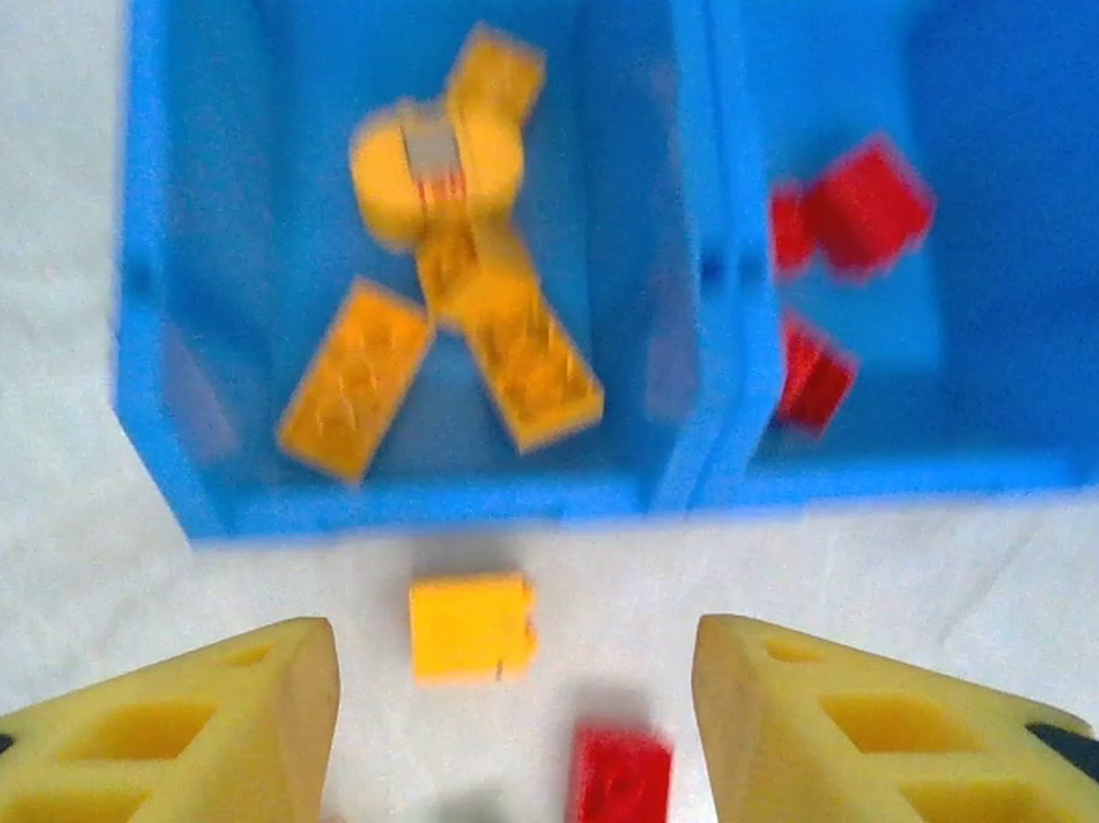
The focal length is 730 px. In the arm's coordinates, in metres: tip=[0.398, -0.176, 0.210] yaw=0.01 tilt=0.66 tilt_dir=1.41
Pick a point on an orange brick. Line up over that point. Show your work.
Orange brick: pixel (473, 625)
Spot straight below the gripper: (447, 567)
Offset right in the picture ≈ 0.007 m
Offset up in the picture ≈ -0.017 m
Picture right, in the arm's axes = (cos(yaw), sin(yaw)) = (cos(0.01), sin(0.01)) = (1.000, 0.010)
Picture up, in the arm's axes = (-sin(yaw), cos(yaw)) = (-0.010, 1.000)
Move = offset right × picture right + offset up × picture up = 0.007 × (1.000, 0.010) + (-0.017) × (-0.010, 1.000) = (0.007, -0.017) m
Target = tip + move = (0.398, -0.176) + (0.007, -0.017) = (0.405, -0.193) m
Length of the move = √(0.007² + (-0.017)²) = 0.018 m
Lined up to begin with (within 0.02 m)? 0.018 < 0.02, so yes
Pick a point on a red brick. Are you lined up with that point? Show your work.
Red brick: pixel (621, 777)
Spot straight below the gripper: (447, 567)
Offset right in the picture ≈ 0.060 m
Offset up in the picture ≈ -0.072 m
Picture right, in the arm's axes = (cos(yaw), sin(yaw)) = (cos(0.01), sin(0.01)) = (1.000, 0.010)
Picture up, in the arm's axes = (-sin(yaw), cos(yaw)) = (-0.010, 1.000)
Move = offset right × picture right + offset up × picture up = 0.060 × (1.000, 0.010) + (-0.072) × (-0.010, 1.000) = (0.061, -0.071) m
Target = tip + move = (0.398, -0.176) + (0.061, -0.071) = (0.459, -0.247) m
Length of the move = √(0.061² + (-0.071)²) = 0.094 m
Lined up (within 0.02 m)? 0.094 ≥ 0.02, so no
